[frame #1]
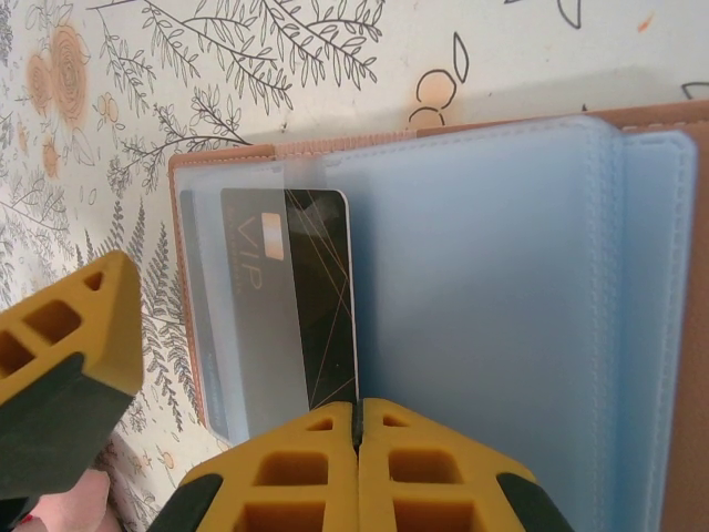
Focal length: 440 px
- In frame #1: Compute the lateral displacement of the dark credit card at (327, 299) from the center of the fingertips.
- Left 0.7 cm.
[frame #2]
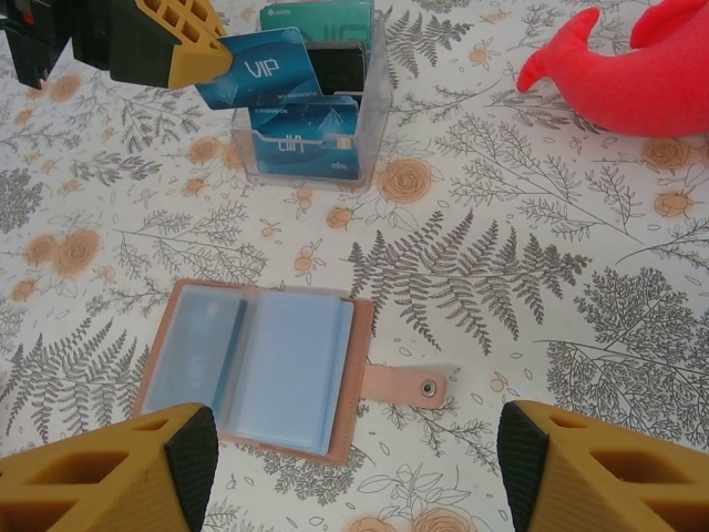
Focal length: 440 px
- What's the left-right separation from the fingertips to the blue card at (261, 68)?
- Left 6.1 cm.
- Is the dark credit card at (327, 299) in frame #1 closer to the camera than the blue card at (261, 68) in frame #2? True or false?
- True.
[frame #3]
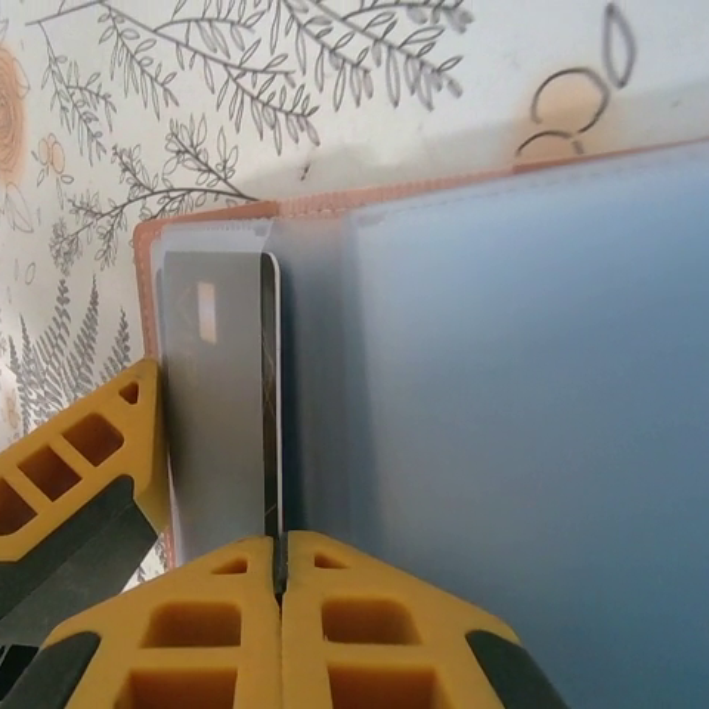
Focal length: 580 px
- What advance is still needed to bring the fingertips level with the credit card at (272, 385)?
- Around 2.0 cm.
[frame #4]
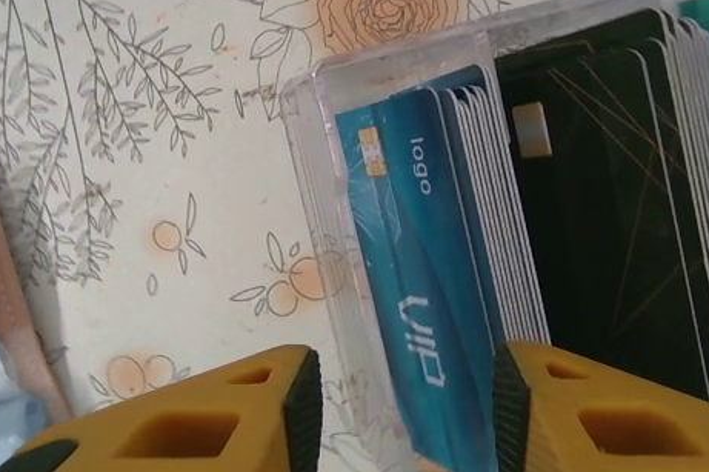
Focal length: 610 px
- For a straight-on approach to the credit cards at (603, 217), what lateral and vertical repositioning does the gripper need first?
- Right 3.6 cm; up 1.1 cm.
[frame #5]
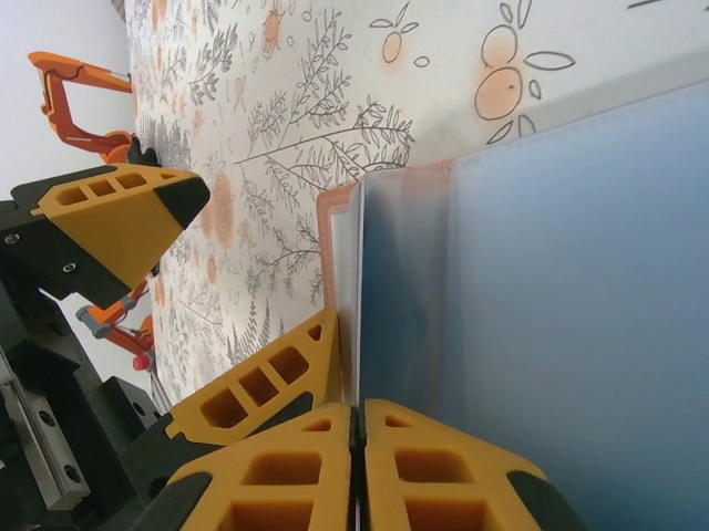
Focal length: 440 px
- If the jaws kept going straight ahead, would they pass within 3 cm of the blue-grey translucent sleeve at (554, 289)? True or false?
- False.
